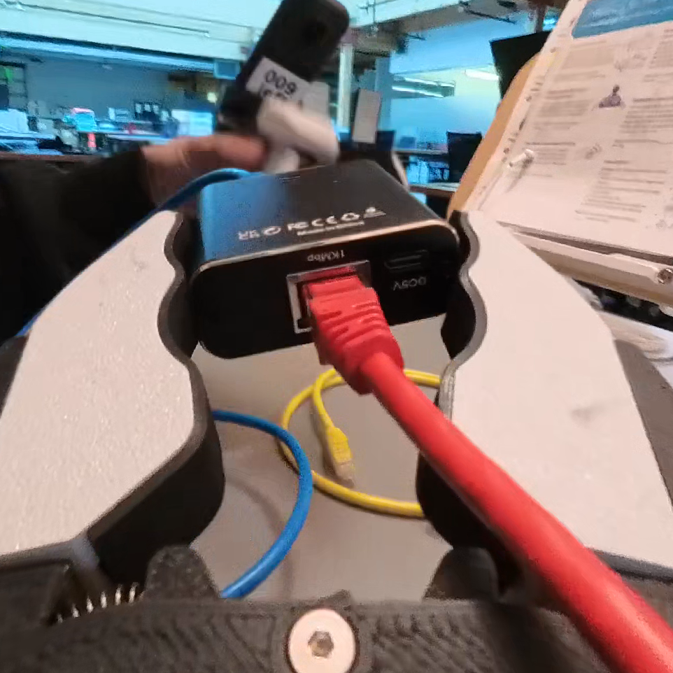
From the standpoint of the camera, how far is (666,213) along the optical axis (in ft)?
1.364

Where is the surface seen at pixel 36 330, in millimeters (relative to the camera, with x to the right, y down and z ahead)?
(-49, -2, 91)

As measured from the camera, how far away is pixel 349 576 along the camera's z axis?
0.257m

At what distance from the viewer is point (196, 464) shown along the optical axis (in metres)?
0.074

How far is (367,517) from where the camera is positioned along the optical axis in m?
0.295

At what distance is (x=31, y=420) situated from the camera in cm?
7.7

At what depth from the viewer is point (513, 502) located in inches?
2.57

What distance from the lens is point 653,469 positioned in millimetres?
74

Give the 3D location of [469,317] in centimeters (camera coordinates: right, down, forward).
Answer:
(2.3, -0.4, 9.9)

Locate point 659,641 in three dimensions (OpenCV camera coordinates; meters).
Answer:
(0.028, 0.026, 0.054)

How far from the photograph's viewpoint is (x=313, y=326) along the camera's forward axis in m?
0.107

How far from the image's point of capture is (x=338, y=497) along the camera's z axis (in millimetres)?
307
